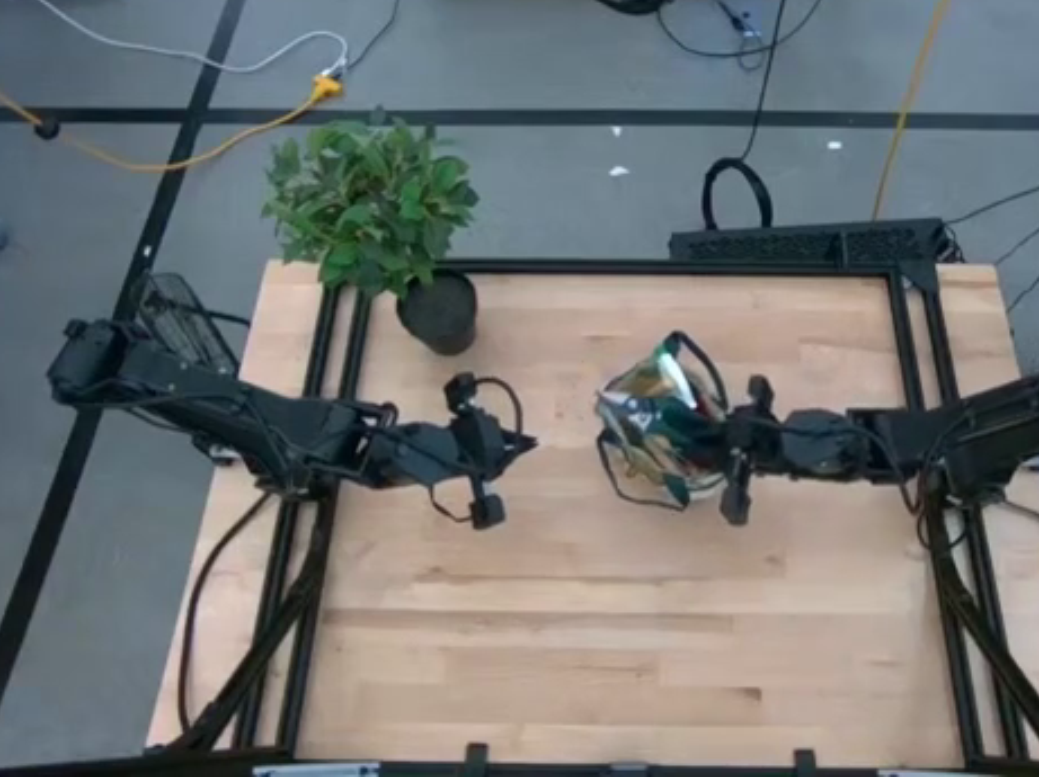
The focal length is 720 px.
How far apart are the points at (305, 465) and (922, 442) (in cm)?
64.3
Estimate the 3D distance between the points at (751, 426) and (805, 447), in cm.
6.8
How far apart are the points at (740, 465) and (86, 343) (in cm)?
69.9
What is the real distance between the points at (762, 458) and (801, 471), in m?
0.072
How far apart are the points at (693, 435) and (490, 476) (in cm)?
25.2
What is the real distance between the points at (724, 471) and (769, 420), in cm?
8.6
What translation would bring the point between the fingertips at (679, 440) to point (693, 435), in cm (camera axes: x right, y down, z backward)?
1.6, -0.7, 1.1
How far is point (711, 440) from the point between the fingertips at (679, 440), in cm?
3.9
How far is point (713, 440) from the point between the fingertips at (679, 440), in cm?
4.2
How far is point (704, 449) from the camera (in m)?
0.873
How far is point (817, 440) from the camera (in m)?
0.740
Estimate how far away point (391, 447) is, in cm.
69.8
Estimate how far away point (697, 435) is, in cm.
89.0
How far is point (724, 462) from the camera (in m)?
0.846
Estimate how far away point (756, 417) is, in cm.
79.2
